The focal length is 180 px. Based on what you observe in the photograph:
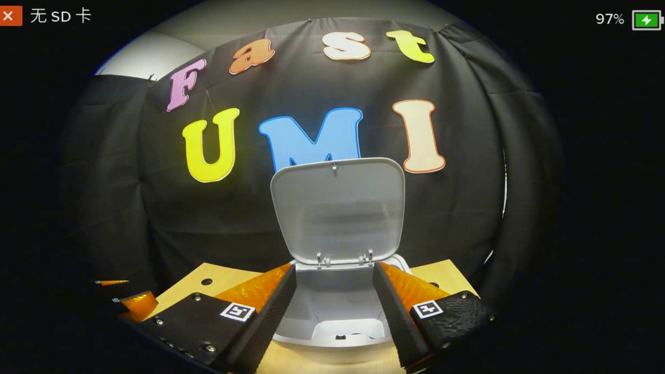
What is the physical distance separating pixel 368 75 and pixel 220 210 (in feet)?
2.489

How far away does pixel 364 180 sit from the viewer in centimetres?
23.6

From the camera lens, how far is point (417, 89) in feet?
1.546

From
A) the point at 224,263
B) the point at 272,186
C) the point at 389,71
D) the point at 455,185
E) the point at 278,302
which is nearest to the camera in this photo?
the point at 278,302

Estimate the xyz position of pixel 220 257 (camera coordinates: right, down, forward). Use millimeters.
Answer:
(-492, 345, 590)

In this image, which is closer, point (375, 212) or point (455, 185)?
point (375, 212)

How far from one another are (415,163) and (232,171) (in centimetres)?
61.3

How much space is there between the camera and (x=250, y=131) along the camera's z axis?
20.08 inches

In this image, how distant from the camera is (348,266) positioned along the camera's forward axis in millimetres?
263

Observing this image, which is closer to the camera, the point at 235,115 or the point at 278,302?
the point at 278,302

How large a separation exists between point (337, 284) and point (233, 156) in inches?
20.91

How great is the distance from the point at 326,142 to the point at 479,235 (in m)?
0.753

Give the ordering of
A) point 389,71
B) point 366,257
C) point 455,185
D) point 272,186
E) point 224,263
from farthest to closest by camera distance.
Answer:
1. point 224,263
2. point 455,185
3. point 389,71
4. point 366,257
5. point 272,186

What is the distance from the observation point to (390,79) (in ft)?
1.541

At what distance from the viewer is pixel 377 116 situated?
499 mm

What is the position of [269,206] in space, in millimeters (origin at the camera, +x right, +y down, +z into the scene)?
(-210, 75, 557)

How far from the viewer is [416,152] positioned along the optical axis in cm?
51.3

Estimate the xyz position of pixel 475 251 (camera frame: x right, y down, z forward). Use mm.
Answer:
(634, 317, 528)

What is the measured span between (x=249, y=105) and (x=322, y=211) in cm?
51.1

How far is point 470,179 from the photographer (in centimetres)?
50.6

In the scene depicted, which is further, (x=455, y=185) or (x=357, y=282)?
(x=455, y=185)

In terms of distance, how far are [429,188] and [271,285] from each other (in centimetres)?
57.5

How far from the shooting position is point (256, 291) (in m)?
0.087
